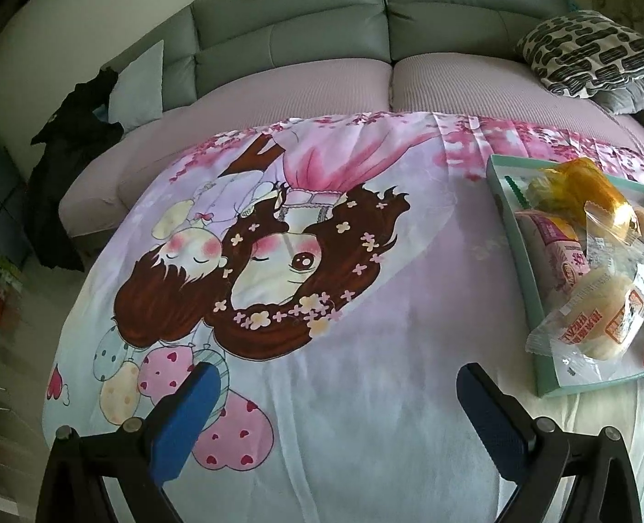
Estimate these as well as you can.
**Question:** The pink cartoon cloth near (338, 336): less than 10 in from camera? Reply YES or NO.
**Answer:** YES

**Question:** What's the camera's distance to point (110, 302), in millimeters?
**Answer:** 262 mm

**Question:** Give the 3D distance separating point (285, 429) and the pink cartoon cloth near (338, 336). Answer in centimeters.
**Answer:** 7.3 cm

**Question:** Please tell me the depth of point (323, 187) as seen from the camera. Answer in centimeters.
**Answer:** 29.7 cm

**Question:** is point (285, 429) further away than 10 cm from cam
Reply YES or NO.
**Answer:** YES

